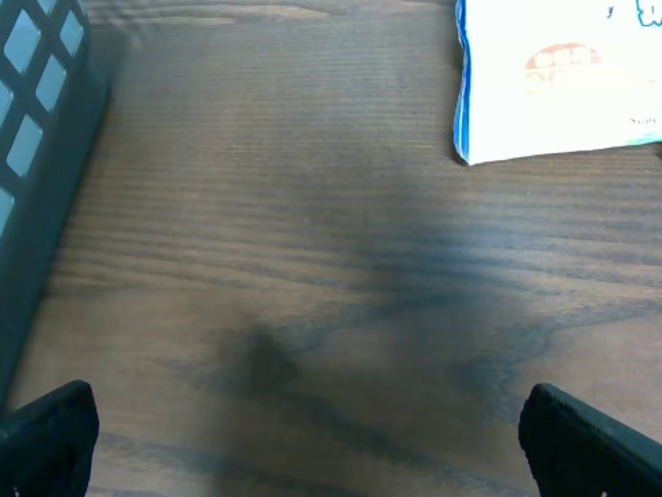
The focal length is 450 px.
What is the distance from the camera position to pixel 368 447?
16.8 centimetres

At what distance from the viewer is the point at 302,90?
248mm

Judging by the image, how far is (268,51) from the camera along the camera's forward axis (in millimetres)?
264

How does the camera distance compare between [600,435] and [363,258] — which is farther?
[363,258]

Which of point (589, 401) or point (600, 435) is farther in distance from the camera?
point (589, 401)

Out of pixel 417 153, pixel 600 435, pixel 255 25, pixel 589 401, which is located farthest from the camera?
pixel 255 25

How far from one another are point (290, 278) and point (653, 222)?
15.7 centimetres

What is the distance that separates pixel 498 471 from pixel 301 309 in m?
0.10

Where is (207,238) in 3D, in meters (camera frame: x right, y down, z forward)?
(-0.060, -0.005, 0.213)

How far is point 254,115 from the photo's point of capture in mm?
243

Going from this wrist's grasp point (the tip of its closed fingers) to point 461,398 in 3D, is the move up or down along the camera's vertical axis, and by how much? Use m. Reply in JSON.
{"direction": "down", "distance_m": 0.023}

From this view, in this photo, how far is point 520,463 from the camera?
16.3 centimetres

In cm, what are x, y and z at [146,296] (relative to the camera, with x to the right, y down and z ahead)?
(-8.5, 2.2, 20.2)

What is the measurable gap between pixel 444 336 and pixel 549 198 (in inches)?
3.19

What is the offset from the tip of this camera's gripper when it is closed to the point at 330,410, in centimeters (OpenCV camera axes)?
(0.6, 3.0, 8.0)

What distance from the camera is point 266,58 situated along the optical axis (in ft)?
0.86

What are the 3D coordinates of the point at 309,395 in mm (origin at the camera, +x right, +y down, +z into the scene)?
(-9, 59, 178)

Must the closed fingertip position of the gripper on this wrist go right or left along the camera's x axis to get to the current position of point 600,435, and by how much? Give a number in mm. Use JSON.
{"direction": "right", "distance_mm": 49}

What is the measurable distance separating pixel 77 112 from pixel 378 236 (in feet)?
0.53

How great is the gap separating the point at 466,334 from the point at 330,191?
0.09 metres

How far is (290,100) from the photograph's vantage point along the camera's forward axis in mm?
245

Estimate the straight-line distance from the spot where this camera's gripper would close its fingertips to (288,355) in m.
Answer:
0.09

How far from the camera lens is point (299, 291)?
0.20m

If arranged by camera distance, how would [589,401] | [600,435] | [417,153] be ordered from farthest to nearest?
[417,153] > [589,401] > [600,435]

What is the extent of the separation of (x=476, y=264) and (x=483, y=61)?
3.62 inches

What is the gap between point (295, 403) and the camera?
0.581 feet
